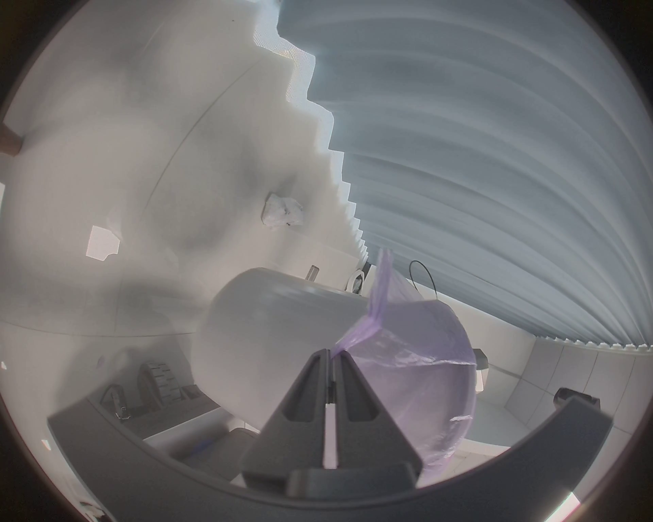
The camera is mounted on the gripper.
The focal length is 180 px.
Who's closer to the camera, the spot at (x=416, y=226) or the spot at (x=279, y=173)?
A. the spot at (x=279, y=173) B. the spot at (x=416, y=226)
A

Estimate the distance from the camera to the spot at (x=206, y=248).
A. 14.7 centimetres B. 65.9 centimetres C. 40.0 centimetres D. 24.2 centimetres
C

Say the depth of the spot at (x=397, y=144).
A. 47.2 centimetres B. 96.7 centimetres
A

